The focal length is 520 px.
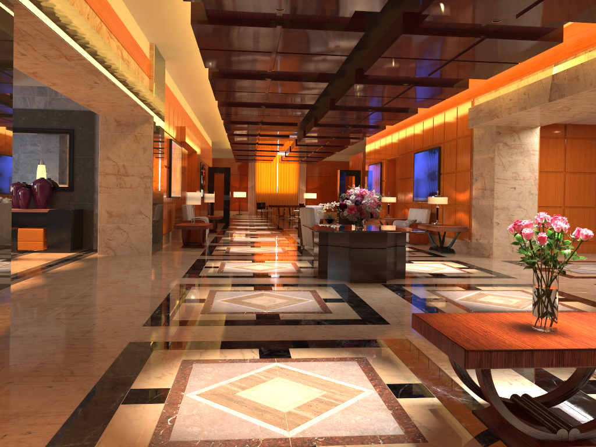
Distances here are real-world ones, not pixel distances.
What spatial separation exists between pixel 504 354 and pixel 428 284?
5.11 metres

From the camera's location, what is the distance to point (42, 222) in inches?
433

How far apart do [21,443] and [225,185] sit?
2069 cm

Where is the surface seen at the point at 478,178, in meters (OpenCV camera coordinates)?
(3.96, -0.54, 11.29)

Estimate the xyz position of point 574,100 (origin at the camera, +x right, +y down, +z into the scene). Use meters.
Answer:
(4.22, -1.56, 7.88)

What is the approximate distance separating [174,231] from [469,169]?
7.86 m

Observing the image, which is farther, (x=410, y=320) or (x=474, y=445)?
(x=410, y=320)

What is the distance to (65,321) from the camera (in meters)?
4.78

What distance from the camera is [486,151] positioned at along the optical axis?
35.9ft

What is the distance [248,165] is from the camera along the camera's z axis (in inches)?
1361

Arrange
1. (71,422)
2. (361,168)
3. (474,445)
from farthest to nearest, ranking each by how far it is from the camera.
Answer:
(361,168), (71,422), (474,445)

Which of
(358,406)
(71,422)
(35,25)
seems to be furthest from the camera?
(35,25)

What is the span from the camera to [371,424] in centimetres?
270

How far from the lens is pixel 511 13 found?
576 centimetres

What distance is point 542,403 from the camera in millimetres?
2810

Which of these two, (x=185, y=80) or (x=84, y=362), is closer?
(x=84, y=362)

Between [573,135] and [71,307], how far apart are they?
11219 mm

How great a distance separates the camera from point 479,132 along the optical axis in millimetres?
11268

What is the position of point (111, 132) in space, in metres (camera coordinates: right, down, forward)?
(-3.66, -1.38, 10.11)

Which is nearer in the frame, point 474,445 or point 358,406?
point 474,445

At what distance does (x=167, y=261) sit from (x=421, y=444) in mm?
7457

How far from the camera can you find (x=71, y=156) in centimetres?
1102

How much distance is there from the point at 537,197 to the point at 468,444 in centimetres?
923
